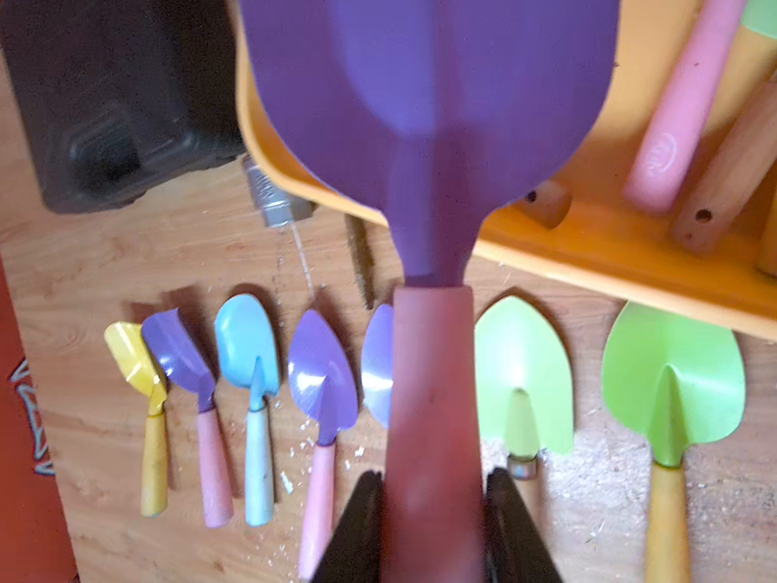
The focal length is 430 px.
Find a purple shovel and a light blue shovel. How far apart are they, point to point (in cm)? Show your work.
Purple shovel: pixel (163, 330), depth ≈ 42.4 cm
Light blue shovel: pixel (245, 328), depth ≈ 39.4 cm
Offset in the image plane ≈ 9.4 cm
Depth offset = 42.4 − 39.4 = 3.0 cm
Straight-line distance = √(offset in the image plane² + depth offset²) = √(9.4² + 3.0²) = 9.9 cm
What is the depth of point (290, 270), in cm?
37.0
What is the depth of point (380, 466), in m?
0.359
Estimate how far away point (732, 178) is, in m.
0.201
